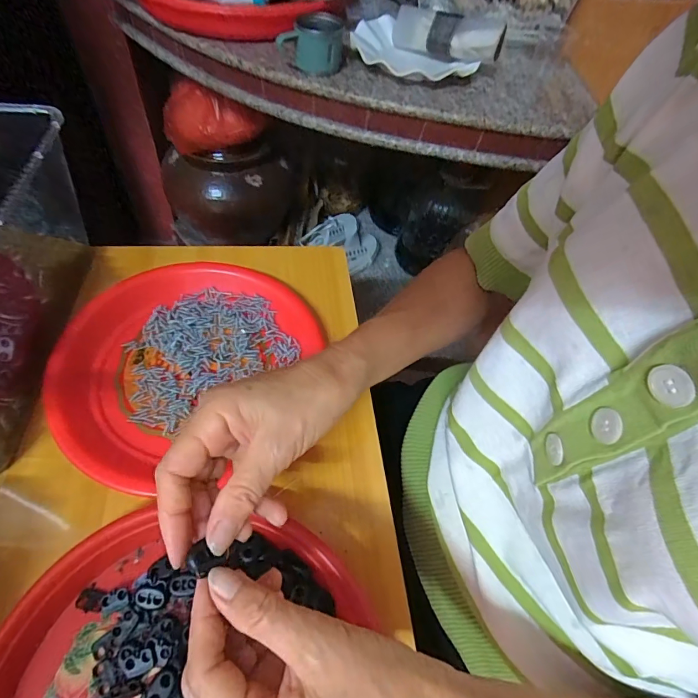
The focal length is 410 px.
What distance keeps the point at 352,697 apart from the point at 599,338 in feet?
0.67

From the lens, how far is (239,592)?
7.98 inches

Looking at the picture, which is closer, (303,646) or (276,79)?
(303,646)

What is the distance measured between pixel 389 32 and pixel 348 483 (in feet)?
2.15

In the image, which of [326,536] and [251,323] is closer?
[326,536]

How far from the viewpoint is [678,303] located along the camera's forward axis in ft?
0.61

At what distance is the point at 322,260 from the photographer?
48.5cm

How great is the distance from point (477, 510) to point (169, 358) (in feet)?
0.94

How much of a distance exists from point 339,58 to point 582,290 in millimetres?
483

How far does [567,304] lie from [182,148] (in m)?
0.81

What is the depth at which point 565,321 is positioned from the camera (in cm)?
23.0

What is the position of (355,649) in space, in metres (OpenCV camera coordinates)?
(0.002, 0.136, 0.192)

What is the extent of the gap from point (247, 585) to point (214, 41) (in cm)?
66.4

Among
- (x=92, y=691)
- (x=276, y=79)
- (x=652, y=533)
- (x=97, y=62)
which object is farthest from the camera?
(x=97, y=62)

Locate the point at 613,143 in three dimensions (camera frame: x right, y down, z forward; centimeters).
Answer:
(14.8, -11.8, 24.3)

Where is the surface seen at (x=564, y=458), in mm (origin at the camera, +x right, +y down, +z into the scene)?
(117, 59, 239)

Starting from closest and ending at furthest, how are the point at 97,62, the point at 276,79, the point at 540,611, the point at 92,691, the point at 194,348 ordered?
the point at 92,691 < the point at 540,611 < the point at 194,348 < the point at 276,79 < the point at 97,62

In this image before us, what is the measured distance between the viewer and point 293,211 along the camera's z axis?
1.08 meters

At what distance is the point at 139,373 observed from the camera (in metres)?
0.36

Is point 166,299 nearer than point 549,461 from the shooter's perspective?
No

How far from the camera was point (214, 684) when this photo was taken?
0.594 ft

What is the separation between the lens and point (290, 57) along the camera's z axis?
1.716ft

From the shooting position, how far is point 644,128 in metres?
0.23
